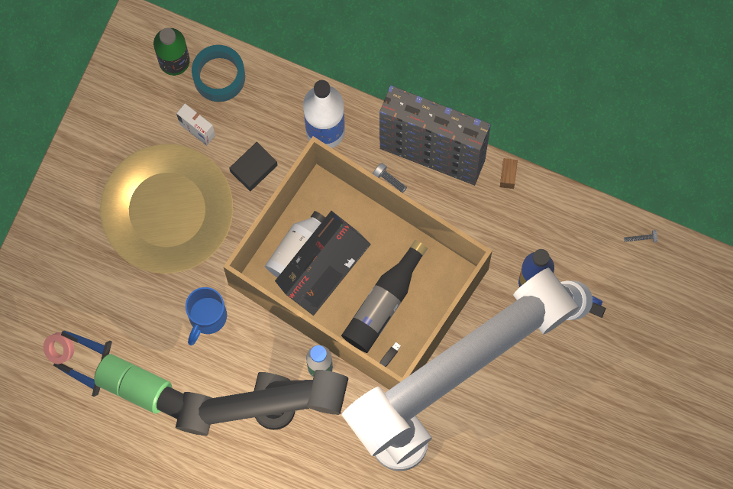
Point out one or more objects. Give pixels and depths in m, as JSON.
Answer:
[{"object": "box", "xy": [433, 135], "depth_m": 4.764}, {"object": "bolt", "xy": [643, 237], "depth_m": 4.961}]

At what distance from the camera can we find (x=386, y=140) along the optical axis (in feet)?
16.20

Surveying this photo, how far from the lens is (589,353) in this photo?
4929mm

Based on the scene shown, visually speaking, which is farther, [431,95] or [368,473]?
[431,95]

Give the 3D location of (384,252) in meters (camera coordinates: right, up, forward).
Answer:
(0.034, -0.015, 4.971)

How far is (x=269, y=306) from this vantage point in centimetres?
489.4

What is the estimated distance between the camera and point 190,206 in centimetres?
499.1

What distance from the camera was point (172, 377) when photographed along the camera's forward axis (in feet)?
16.16

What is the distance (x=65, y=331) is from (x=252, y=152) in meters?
0.53

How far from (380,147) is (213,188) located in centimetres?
33.3

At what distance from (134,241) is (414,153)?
566 millimetres

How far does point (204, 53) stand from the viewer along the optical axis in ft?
16.44

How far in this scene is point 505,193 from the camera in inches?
196.74

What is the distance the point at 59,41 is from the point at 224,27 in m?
0.37

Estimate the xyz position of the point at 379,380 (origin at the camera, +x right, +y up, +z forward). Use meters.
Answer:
(0.025, -0.257, 4.886)

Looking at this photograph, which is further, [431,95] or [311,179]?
[431,95]

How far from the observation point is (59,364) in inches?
187.95

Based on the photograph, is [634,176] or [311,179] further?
[634,176]
